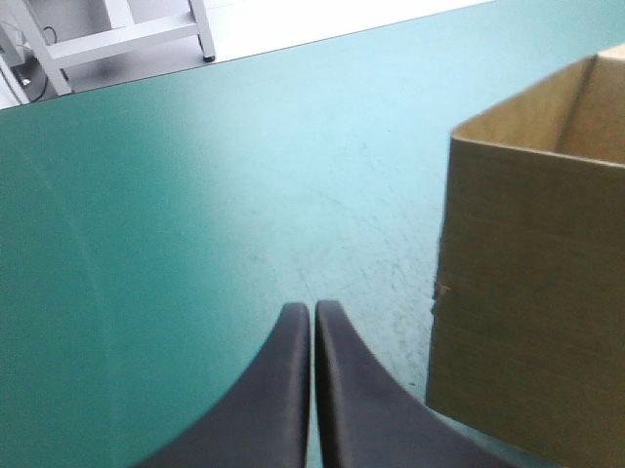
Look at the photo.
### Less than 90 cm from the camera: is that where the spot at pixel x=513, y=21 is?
Yes.

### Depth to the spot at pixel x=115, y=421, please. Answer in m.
0.332

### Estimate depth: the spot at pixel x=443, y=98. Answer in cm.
52.8

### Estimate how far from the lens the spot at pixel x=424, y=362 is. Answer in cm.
34.3

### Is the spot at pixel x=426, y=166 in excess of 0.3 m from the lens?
Yes.

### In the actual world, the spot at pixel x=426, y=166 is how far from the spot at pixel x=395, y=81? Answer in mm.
140

